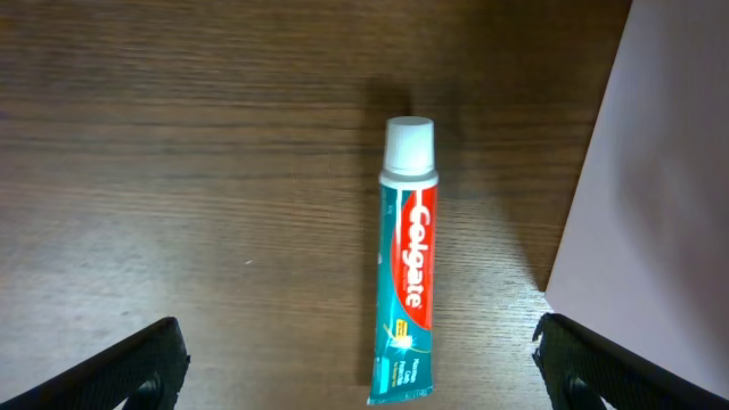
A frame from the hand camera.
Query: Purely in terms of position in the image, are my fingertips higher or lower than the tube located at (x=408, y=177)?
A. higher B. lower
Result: B
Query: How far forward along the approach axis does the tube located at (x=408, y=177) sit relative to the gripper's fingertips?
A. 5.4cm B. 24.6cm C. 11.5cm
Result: A
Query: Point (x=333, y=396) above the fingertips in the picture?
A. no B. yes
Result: A
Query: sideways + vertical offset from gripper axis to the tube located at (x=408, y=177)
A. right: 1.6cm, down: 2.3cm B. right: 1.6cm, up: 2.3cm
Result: B
